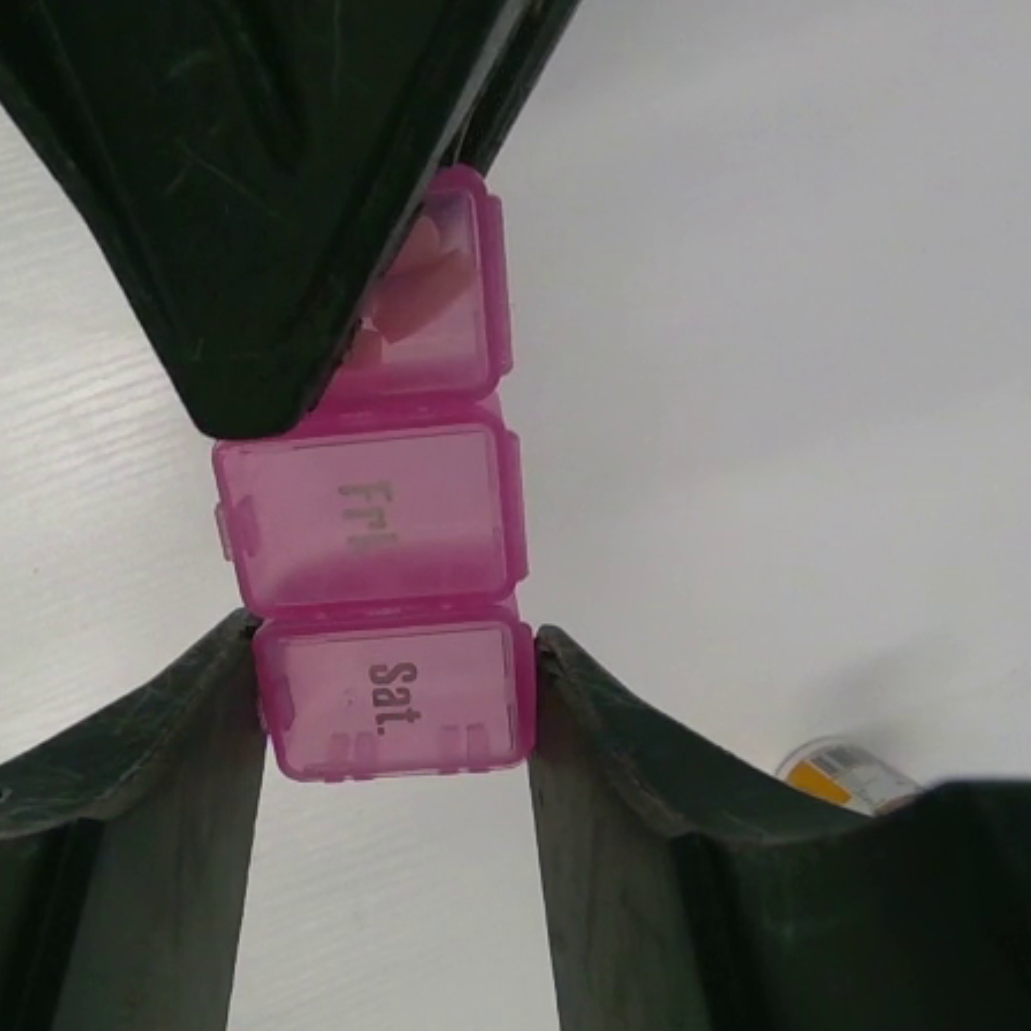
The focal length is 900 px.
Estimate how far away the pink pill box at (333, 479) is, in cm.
11.6
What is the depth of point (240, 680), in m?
0.121
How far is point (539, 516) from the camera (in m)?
0.315
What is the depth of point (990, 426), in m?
0.339
